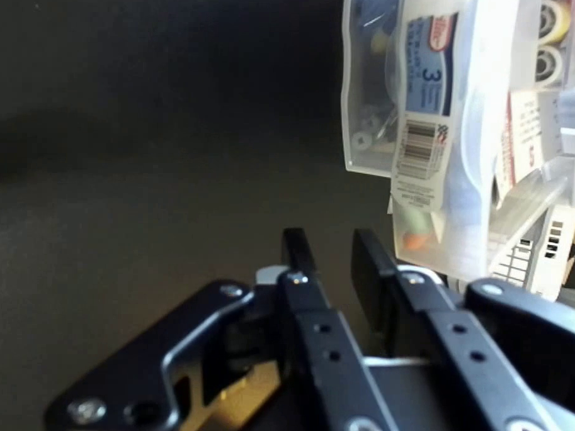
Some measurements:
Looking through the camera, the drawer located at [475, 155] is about 7.5 inches away.
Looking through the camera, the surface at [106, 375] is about 3.5 inches away.
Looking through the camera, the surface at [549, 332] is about 4.4 inches away.
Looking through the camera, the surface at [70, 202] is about 8.3 inches away.
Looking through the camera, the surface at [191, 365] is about 4.0 inches away.
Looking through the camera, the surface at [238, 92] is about 11.2 inches away.
